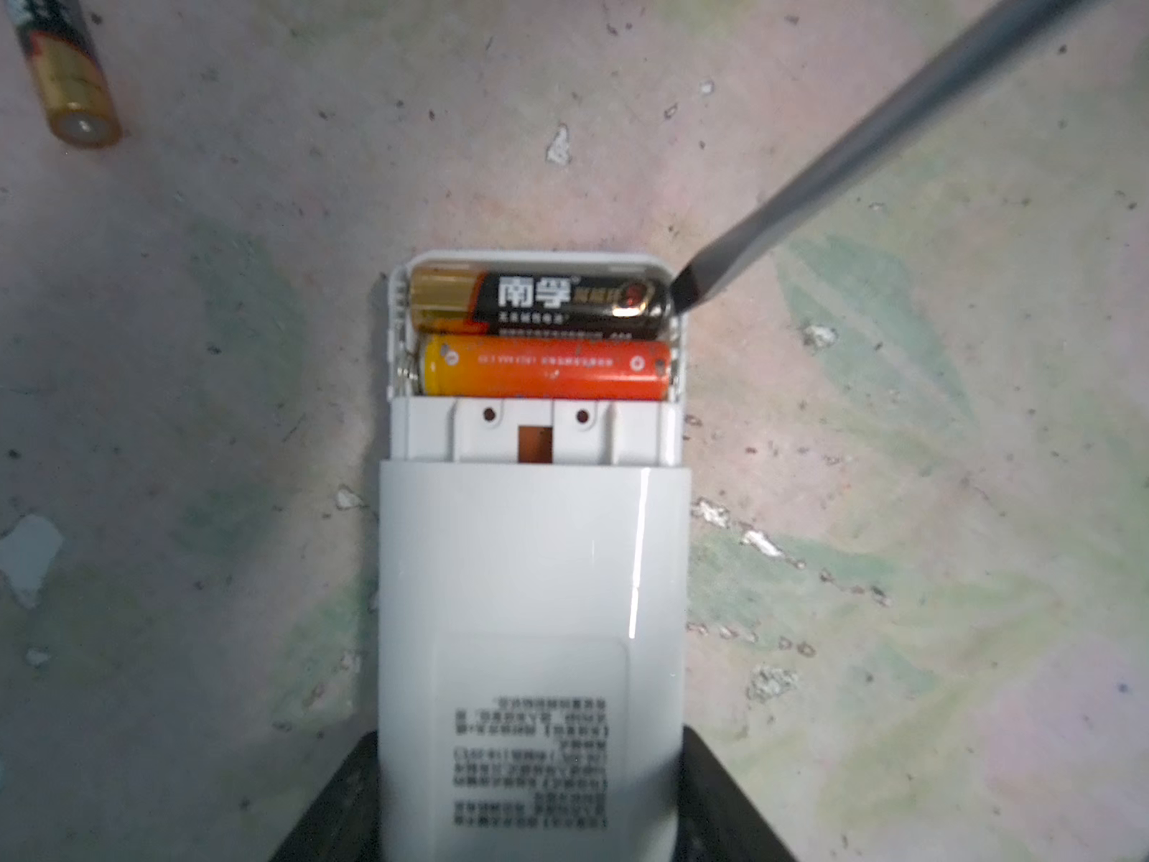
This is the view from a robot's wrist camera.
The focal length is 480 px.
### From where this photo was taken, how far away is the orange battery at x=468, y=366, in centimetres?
Roughly 8.1cm.

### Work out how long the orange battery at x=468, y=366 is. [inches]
Roughly 1.7in.

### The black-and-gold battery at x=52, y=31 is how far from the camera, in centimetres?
Roughly 8.4cm.

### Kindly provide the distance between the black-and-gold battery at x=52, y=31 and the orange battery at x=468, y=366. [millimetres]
Roughly 90mm.

